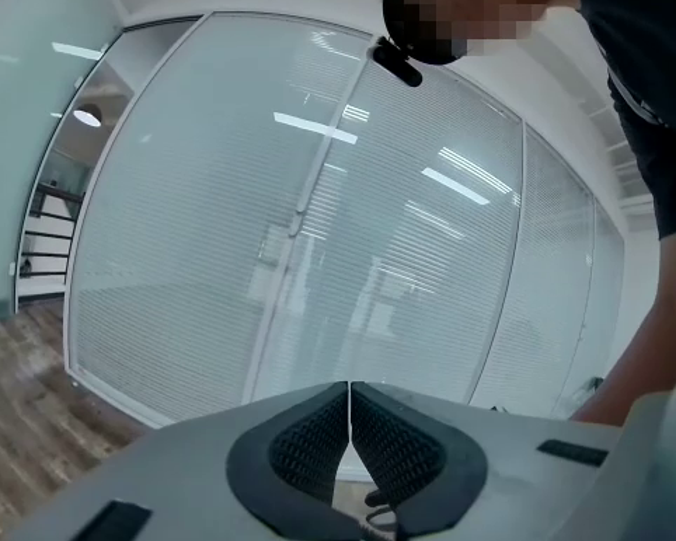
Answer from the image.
- the surface at (198, 266) depth: 75.1 cm
- range to the surface at (481, 276): 89.2 cm
- depth at the surface at (363, 241): 82.8 cm
- the surface at (321, 121)–the surface at (363, 241) distance: 55.1 cm
- range to the surface at (241, 110): 76.2 cm
